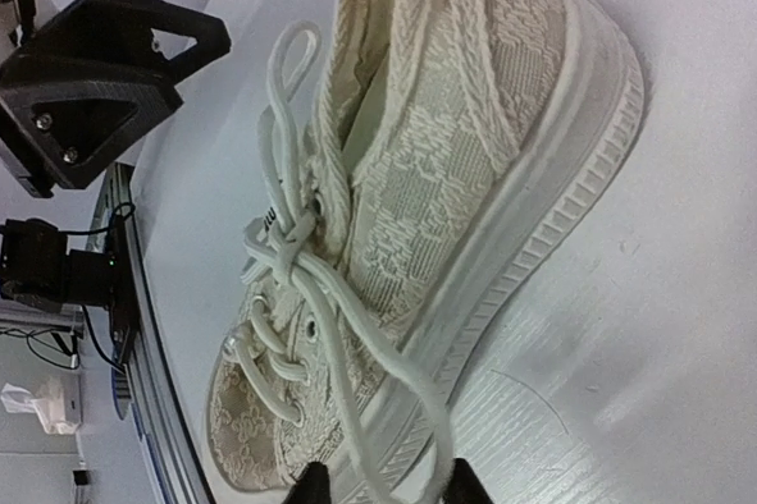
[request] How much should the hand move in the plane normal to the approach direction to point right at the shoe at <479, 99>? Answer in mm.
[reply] Right by 17 mm; up by 77 mm
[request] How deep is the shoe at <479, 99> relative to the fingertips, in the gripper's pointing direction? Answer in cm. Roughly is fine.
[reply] 3 cm
